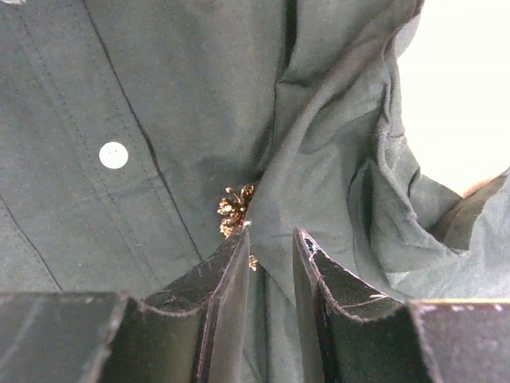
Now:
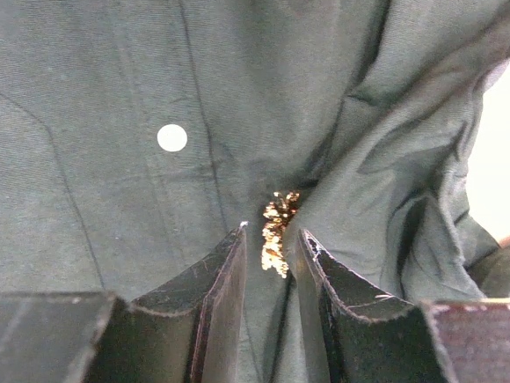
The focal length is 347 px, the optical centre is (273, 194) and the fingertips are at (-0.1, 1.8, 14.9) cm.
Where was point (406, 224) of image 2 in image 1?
[363, 194]
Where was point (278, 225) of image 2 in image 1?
[235, 220]
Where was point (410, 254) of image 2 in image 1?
[372, 222]
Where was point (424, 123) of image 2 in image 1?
[349, 93]
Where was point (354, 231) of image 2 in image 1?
[313, 211]
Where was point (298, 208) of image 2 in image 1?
[251, 199]
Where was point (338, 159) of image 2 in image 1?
[279, 144]
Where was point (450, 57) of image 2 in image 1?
[367, 26]
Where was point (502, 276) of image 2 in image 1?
[462, 225]
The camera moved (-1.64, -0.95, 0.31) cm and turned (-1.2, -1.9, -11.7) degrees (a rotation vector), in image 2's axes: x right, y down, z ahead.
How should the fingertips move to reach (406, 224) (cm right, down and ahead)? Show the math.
Same point in image 1: (363, 194)
Lens distortion: small
Corrected for the turn = (363, 194) rotated by (1.2, 1.9, 11.7) degrees = (374, 206)
Parallax in x = 374 - 406 = -32 px
Pixels from centre = 374 - 273 = 101 px
Depth = (focal length · move right - pixels from centre · move ahead) / parallax = (347 · (-1.64) - 101 · 0.31) / (-32) = (-569.08 - 31.31) / (-32) = -600.39 / (-32) = 18.8 cm
Right of the camera = (x - centre x) · depth / focal length = (406 - 273) · 18.8 / 347 = 7.2 cm
Down from the camera = (y - centre y) · depth / focal length = (224 - 194) · 18.8 / 347 = 1.6 cm
From the fingertips = (right, down, depth) - fingertips = (7.2, 1.6, 18.8) - (-0.1, 1.8, 14.9) = (7.3, -0.2, 3.9) cm
Between the fingers? no
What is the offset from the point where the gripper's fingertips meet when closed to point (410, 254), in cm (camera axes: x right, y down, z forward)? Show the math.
Same point in image 1: (372, 222)
Lens distortion: small
Corrected for the turn = (372, 222) rotated by (1.2, 1.9, 11.7) degrees = (377, 236)
Parallax in x = 377 - 410 = -33 px
Pixels from centre = 377 - 273 = 104 px
Depth = (focal length · move right - pixels from centre · move ahead) / parallax = (347 · (-1.64) - 104 · 0.31) / (-33) = (-569.08 - 32.24) / (-33) = -601.32 / (-33) = 18.2 cm
Right of the camera = (x - centre x) · depth / focal length = (410 - 273) · 18.2 / 347 = 7.2 cm
Down from the camera = (y - centre y) · depth / focal length = (254 - 194) · 18.2 / 347 = 3.1 cm
From the fingertips = (right, down, depth) - fingertips = (7.2, 3.1, 18.2) - (-0.1, 1.8, 14.9) = (7.3, 1.3, 3.3) cm
Between the fingers? no
